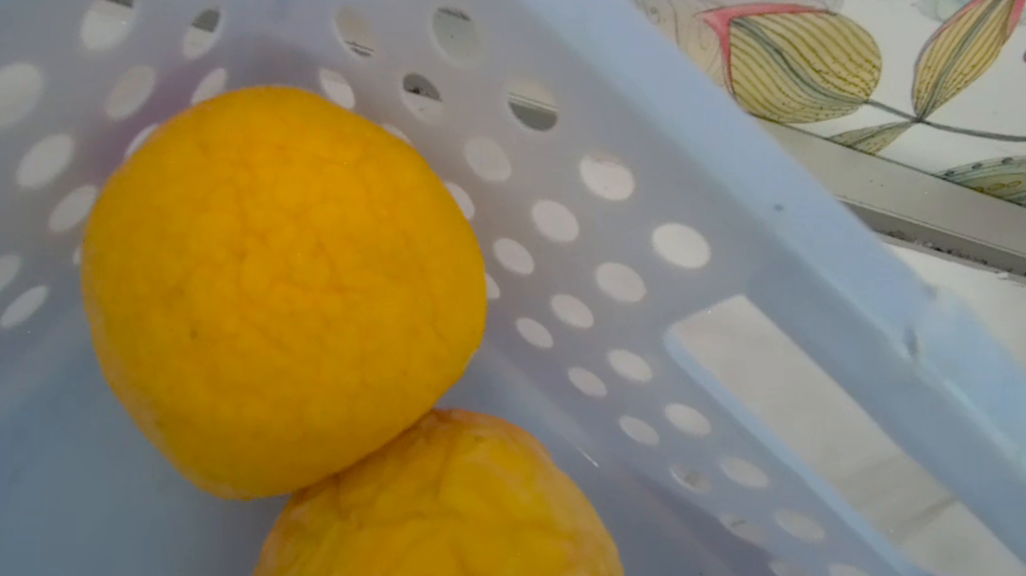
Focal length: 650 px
- Am I right that the yellow lemon-shaped fruit @ (281,269) is wider than 3 centimeters? Reply YES or NO.
- YES
- Can you tell how far the yellow lemon-shaped fruit @ (281,269) is from the camera?
- Around 8.3 centimeters
